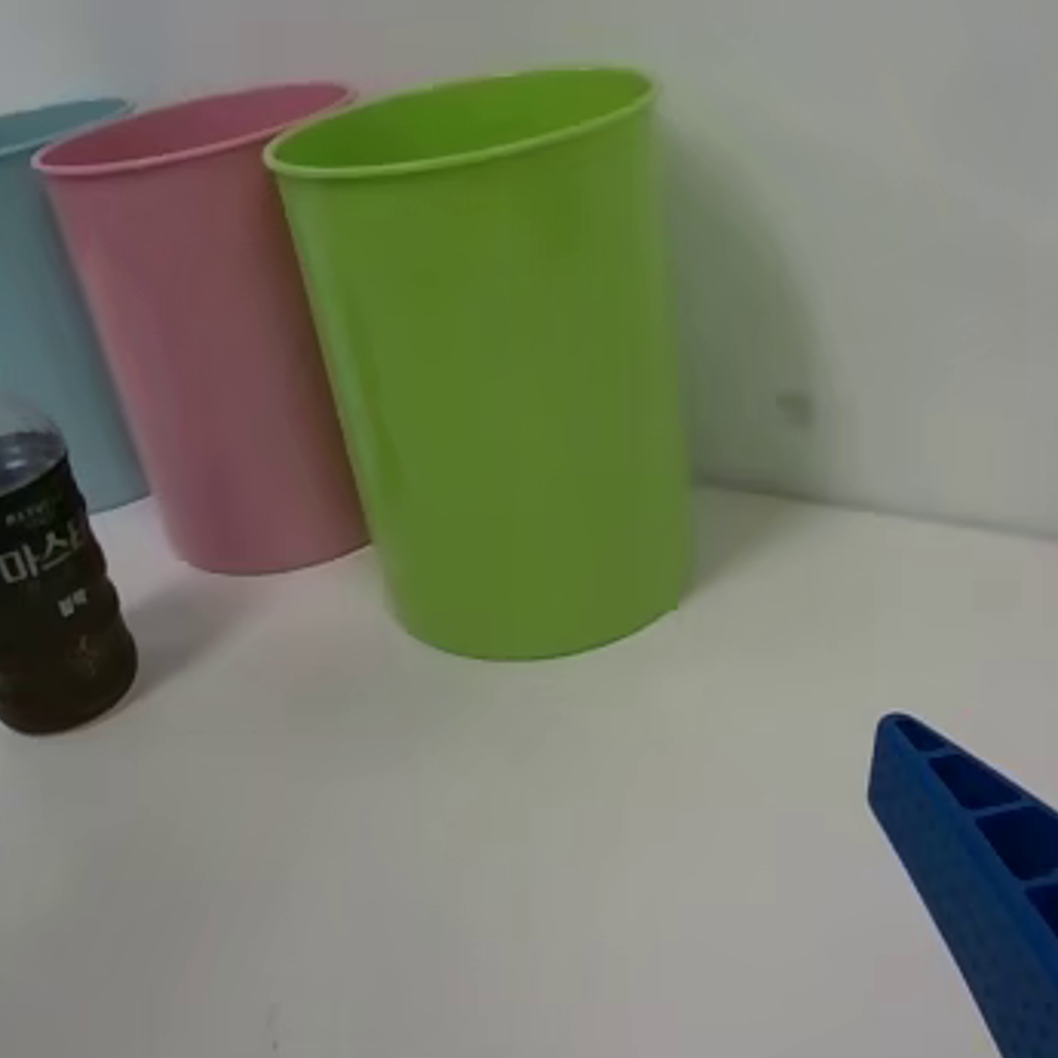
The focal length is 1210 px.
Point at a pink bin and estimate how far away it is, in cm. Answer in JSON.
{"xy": [185, 253], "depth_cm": 54.9}
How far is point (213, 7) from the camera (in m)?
0.69
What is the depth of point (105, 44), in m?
0.76
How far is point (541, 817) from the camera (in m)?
0.43
